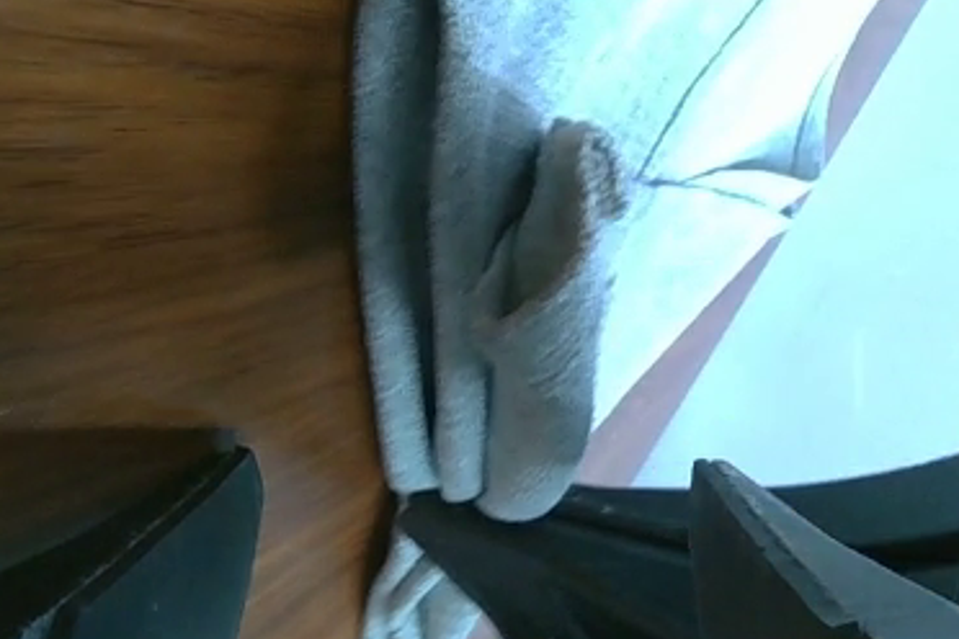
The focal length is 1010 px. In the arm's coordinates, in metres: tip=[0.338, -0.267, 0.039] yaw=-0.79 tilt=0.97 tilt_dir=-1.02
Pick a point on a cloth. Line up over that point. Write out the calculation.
Cloth: at (601, 45)
Going straight down, the gripper lands at: (318, 373)
Gap right in the picture ≈ 0.069 m
Gap up in the picture ≈ 0.019 m
Picture right, in the arm's axes = (cos(yaw), sin(yaw)) = (cos(-0.79), sin(-0.79)) = (0.704, -0.710)
Picture up, in the arm's axes = (-sin(yaw), cos(yaw)) = (0.710, 0.704)
Move = gap right · picture right + gap up · picture up = 0.069 · (0.704, -0.710) + 0.019 · (0.710, 0.704) = (0.062, -0.036) m
Target = tip + move = (0.338, -0.267) + (0.062, -0.036) = (0.400, -0.303) m
Distance to move = √(0.062² + (-0.036)²) = 0.072 m
Lined up already (within 0.02 m)? 0.072 ≥ 0.02, so no
